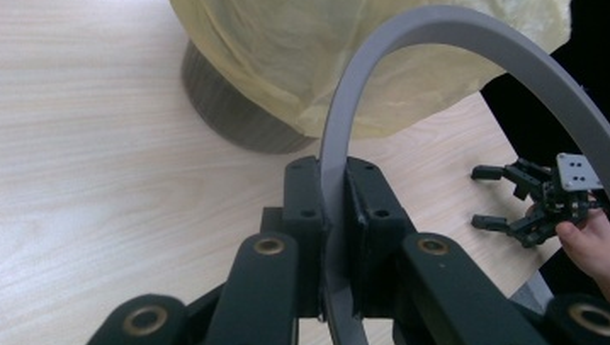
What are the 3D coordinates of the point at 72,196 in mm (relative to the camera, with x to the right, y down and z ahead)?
(-173, 18, 268)

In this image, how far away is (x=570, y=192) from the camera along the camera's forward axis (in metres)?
0.450

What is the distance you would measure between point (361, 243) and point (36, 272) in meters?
0.255

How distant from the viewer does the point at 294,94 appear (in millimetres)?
276

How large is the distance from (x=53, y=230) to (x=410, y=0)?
274 millimetres

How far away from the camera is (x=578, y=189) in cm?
44.1

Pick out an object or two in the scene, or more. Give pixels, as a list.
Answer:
- ring (480, 41)

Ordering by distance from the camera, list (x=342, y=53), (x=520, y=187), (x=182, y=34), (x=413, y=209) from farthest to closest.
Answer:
1. (x=520, y=187)
2. (x=413, y=209)
3. (x=182, y=34)
4. (x=342, y=53)

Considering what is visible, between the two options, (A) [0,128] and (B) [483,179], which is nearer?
(A) [0,128]

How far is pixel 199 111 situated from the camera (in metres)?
0.348

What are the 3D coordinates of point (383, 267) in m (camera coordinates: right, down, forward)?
(0.016, 0.020, 0.079)

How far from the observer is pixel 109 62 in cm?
32.5

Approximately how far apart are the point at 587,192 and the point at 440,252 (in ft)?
1.587

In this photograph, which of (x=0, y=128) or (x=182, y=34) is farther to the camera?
(x=182, y=34)

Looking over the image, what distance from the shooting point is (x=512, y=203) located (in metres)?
0.587

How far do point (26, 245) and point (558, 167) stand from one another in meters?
0.554

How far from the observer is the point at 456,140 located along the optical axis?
57.6 cm

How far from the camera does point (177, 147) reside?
0.328 m
